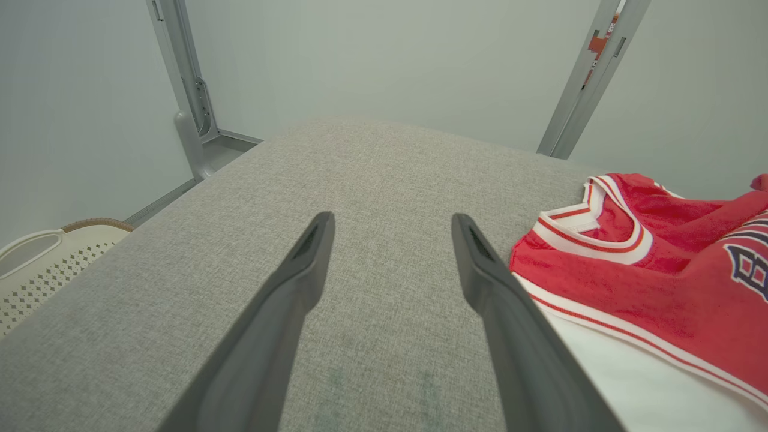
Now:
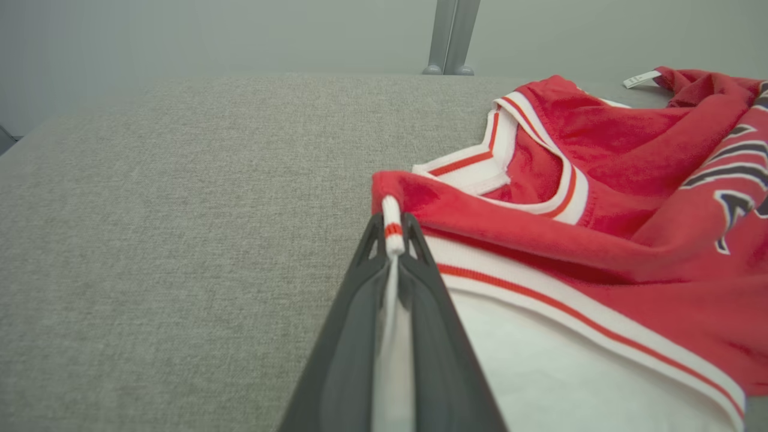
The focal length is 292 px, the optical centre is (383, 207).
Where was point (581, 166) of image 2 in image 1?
[650, 229]
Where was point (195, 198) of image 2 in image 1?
[405, 181]
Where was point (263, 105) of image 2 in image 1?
[437, 146]
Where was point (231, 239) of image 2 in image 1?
[428, 203]
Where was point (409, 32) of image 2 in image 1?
[526, 125]
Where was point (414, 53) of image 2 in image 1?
[526, 141]
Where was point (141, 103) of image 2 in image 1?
[364, 128]
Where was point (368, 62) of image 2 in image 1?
[486, 140]
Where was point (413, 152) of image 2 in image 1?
[534, 192]
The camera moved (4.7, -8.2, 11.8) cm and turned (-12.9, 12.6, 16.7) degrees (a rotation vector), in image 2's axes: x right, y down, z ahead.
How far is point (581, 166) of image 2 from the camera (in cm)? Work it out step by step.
In image 1: (650, 229)
Lens distortion: too large to triangulate
Depth by eye ≈ 18.2 cm
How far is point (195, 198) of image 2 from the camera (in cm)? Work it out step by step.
In image 1: (405, 181)
Lens distortion: small
Without the rotation = (405, 181) rotated by (12.9, -12.6, -16.7) degrees = (322, 116)
Disparity in x = 322 − 195 = 127 px
Pixels from centre = 322 − 383 = -61 px
Depth = (focal length × move right − pixels from centre × move ahead) / disparity = (292 × 4.7 − (-61) × 11.8) / 127 = (1372.4 − (-719.8)) / 127 = 2092.2 / 127 = 16.5 cm
